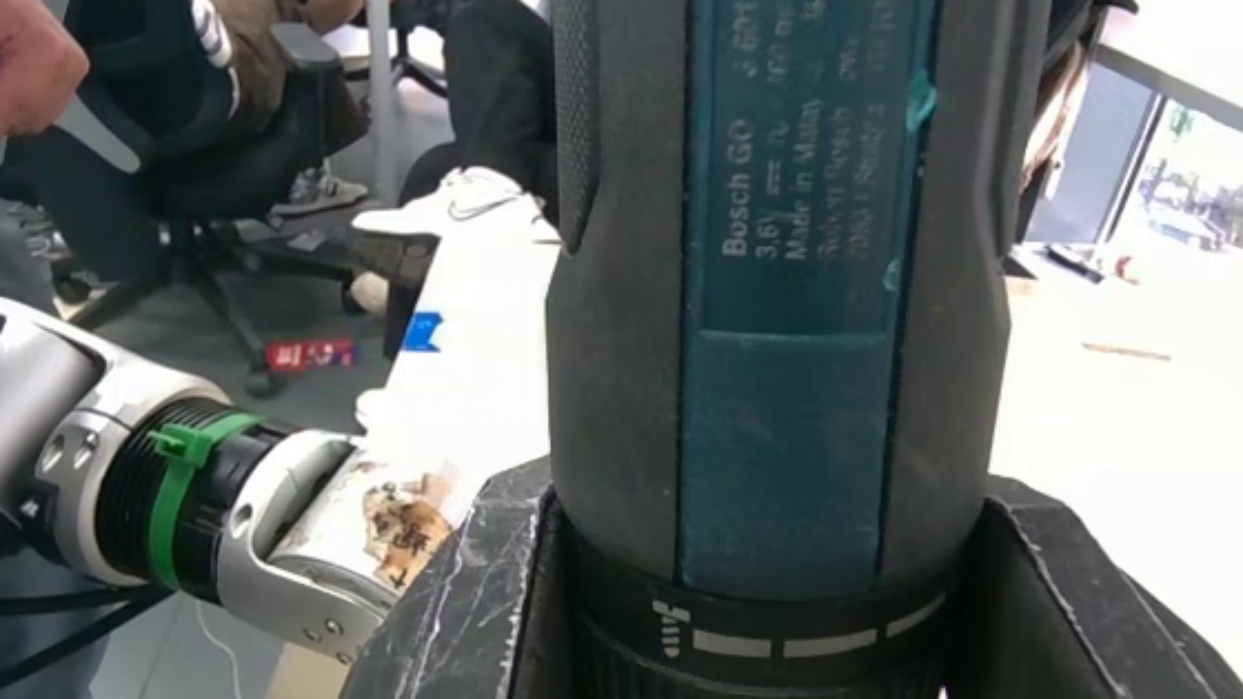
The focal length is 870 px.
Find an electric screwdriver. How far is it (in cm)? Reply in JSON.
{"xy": [775, 300], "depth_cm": 5.9}
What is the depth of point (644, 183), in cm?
6.1
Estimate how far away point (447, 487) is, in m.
0.246
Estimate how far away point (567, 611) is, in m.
0.079
